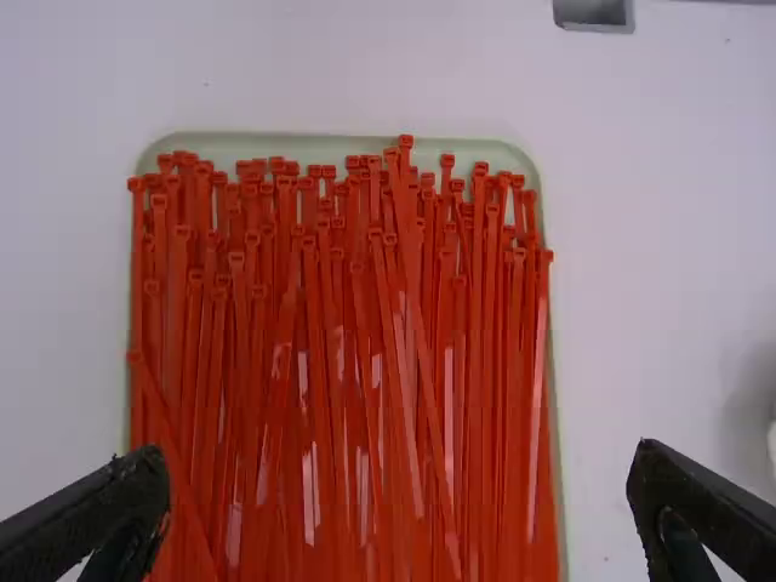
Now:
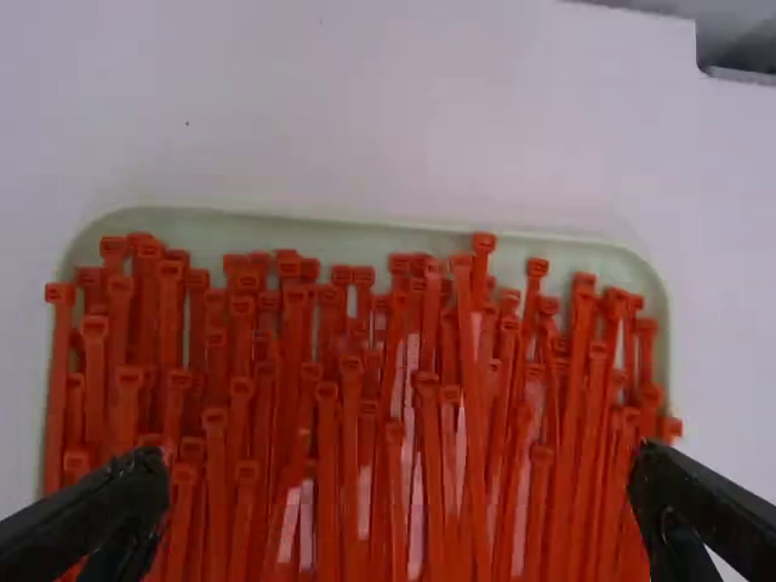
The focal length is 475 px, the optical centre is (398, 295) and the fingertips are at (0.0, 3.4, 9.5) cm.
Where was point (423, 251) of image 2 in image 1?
[368, 154]
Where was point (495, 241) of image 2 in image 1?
[413, 140]
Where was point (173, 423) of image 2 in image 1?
[210, 263]
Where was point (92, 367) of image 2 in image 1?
[158, 229]
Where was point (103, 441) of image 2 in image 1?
[167, 275]
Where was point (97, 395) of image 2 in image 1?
[162, 247]
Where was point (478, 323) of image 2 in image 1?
[406, 194]
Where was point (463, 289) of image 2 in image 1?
[394, 172]
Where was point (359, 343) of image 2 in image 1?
[328, 212]
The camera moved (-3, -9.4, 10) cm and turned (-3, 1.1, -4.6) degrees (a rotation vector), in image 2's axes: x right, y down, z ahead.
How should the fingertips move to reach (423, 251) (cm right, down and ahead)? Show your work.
Same point in image 1: (368, 154)
Lens distortion: small
With the camera's turn undone = (368, 154) rotated by (3, -1.1, 4.6) degrees = (371, 124)
Parallax in y = 124 - 251 = -127 px
Pixels from centre = 124 - 295 = -171 px
Depth = (focal length * move down - pixels from centre * move ahead) / parallax = (475 * (-9.4) - (-171) * 10) / (-127) = (-4465 - (-1710)) / (-127) = -2755 / (-127) = 21.7 cm
Right of the camera = (x - centre x) * depth / focal length = (423 - 398) * 21.7 / 475 = 1.1 cm
Down from the camera = (y - centre y) * depth / focal length = (251 - 295) * 21.7 / 475 = -2.0 cm
From the fingertips = (right, down, depth) - fingertips = (1.1, -2.0, 21.7) - (0.0, 3.4, 9.5) = (1.1, -5.4, 12.2) cm
Between the fingers? no
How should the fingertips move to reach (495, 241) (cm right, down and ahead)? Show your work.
Same point in image 1: (413, 140)
Lens distortion: small
With the camera's turn undone = (413, 140) rotated by (3, -1.1, 4.6) degrees = (418, 113)
Parallax in y = 113 - 241 = -128 px
Pixels from centre = 113 - 295 = -182 px
Depth = (focal length * move down - pixels from centre * move ahead) / parallax = (475 * (-9.4) - (-182) * 10) / (-128) = (-4465 - (-1820)) / (-128) = -2645 / (-128) = 20.7 cm
Right of the camera = (x - centre x) * depth / focal length = (495 - 398) * 20.7 / 475 = 4.2 cm
Down from the camera = (y - centre y) * depth / focal length = (241 - 295) * 20.7 / 475 = -2.4 cm
From the fingertips = (right, down, depth) - fingertips = (4.2, -2.4, 20.7) - (0.0, 3.4, 9.5) = (4.2, -5.8, 11.2) cm
Between the fingers? no
